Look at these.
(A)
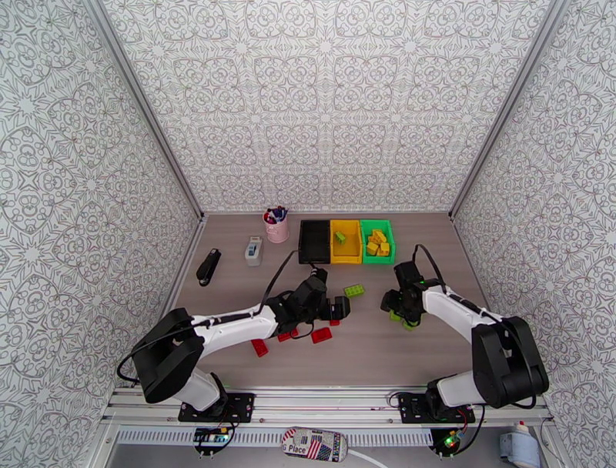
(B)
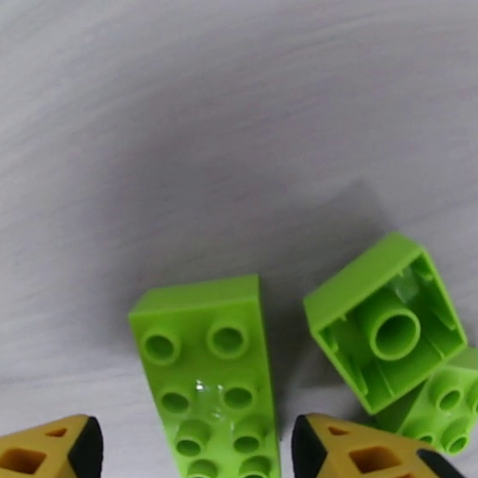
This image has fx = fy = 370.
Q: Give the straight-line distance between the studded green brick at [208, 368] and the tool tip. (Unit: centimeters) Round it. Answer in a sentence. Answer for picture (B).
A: It's 2 cm.
